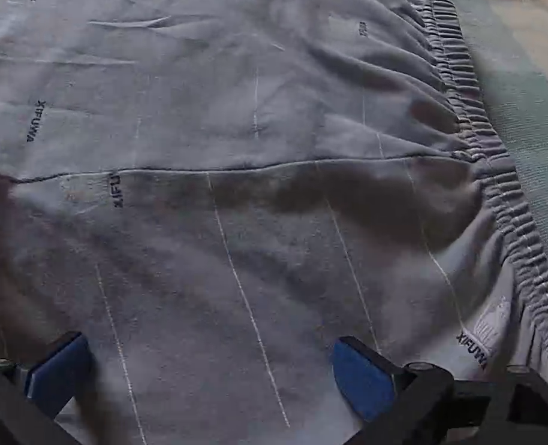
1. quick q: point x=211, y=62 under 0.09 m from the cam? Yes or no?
no
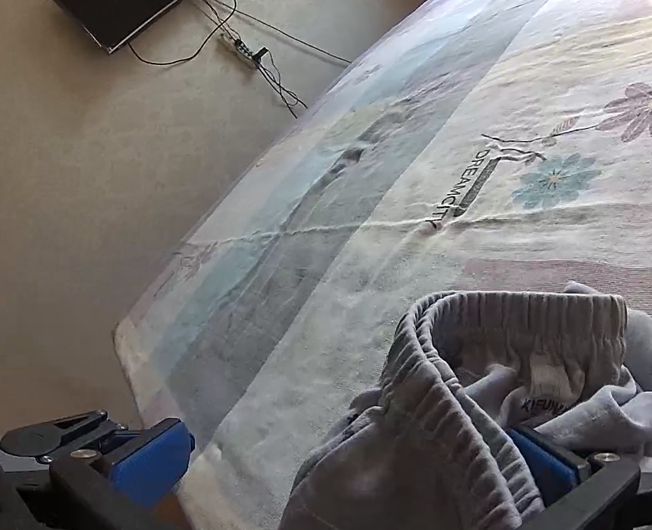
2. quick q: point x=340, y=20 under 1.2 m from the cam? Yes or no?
no
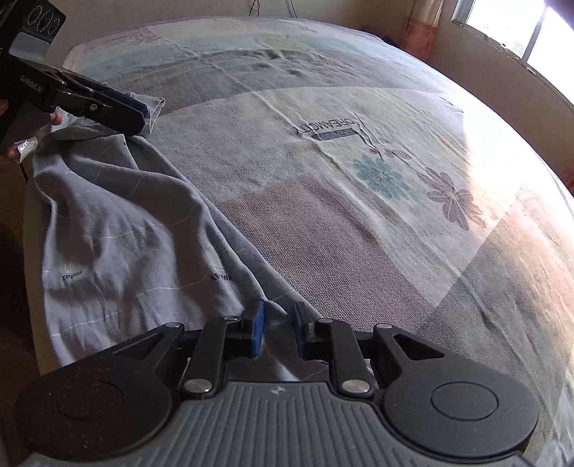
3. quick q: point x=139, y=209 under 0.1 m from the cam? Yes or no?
no
